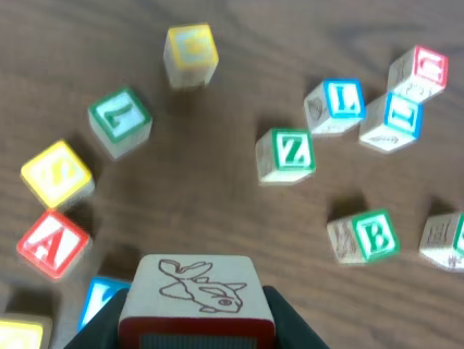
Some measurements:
With zero at the image's left edge, would a horizontal ruler reading at the yellowish cube at pixel <55, 173> exceed one at the green-framed cube at pixel <285, 156>? No
Suppose two grippers wait at opposite side edges of the image. Which one, left or right, has the shorter reach to the yellowish cube at pixel <55, 173>? Left
